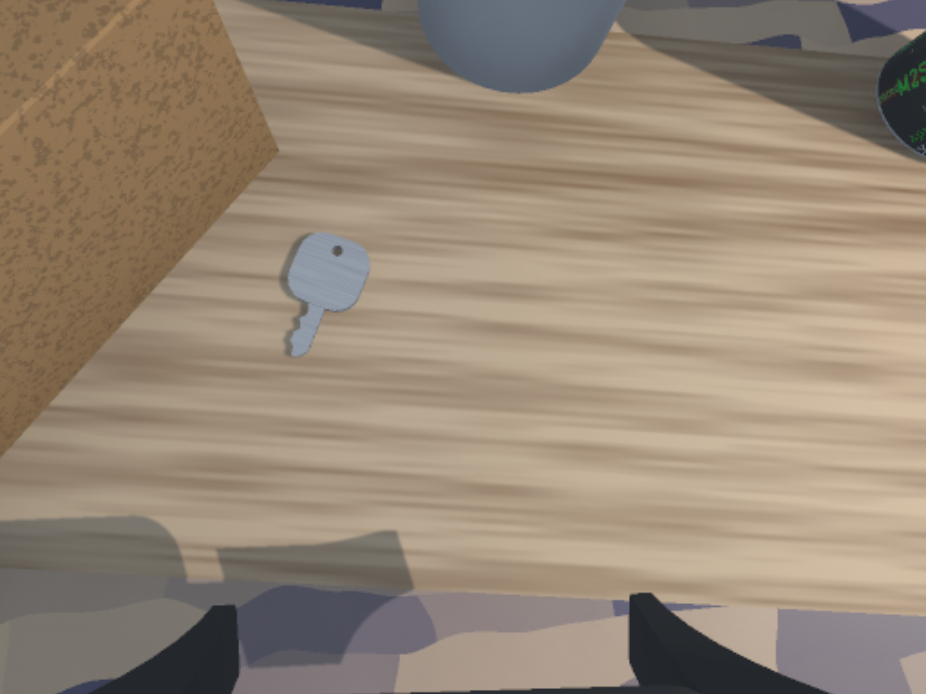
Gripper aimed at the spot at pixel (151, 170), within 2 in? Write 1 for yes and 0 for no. 0
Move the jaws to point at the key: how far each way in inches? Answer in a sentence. Centering the claw on the key means moving it 1.5 in to the left and 3.1 in up.
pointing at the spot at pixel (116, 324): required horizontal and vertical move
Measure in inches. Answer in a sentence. Aiming the tool tip at the spot at pixel (116, 324) without moving forward requires 4.3 in to the left and 2.5 in up.
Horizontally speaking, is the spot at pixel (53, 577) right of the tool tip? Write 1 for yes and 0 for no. 0
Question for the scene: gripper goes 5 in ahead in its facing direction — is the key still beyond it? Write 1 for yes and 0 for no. 0
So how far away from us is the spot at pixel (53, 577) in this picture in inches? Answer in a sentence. From the lens, the spot at pixel (53, 577) is about 7.5 in away.
